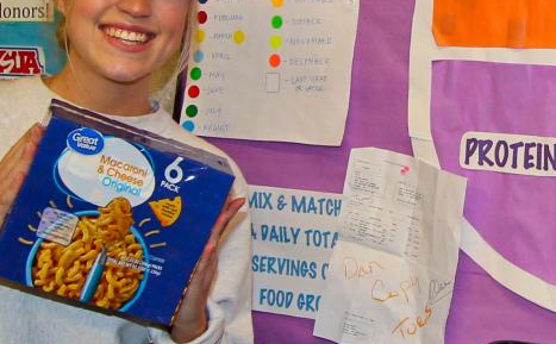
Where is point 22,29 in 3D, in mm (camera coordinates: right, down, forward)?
(-494, -276, 1941)

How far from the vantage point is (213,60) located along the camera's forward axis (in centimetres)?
170

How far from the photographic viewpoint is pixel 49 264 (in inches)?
44.8

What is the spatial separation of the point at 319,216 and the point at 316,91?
0.66ft

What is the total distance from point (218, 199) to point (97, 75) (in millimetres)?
293

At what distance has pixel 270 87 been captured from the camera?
5.41 feet

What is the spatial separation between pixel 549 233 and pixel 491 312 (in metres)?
0.15

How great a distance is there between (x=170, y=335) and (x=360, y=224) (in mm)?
401

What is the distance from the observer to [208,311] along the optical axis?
1316 mm

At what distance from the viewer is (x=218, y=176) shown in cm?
116

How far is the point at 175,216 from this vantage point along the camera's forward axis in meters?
1.16

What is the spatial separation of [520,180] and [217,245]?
469 mm

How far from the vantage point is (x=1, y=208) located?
1148 mm

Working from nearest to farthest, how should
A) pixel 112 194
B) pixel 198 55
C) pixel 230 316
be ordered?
1. pixel 112 194
2. pixel 230 316
3. pixel 198 55

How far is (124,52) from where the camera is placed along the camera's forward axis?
1300 millimetres

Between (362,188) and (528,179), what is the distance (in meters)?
0.26

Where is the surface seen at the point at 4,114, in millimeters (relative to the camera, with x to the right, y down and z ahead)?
(-358, -75, 1321)

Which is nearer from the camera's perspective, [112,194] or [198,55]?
[112,194]

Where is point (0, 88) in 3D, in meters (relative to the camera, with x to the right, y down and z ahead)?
(-0.37, -0.11, 1.35)

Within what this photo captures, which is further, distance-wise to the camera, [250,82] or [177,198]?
[250,82]

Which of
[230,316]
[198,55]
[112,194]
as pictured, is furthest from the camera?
[198,55]

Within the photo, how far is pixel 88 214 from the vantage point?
3.71 ft

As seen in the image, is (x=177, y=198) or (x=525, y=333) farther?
(x=525, y=333)
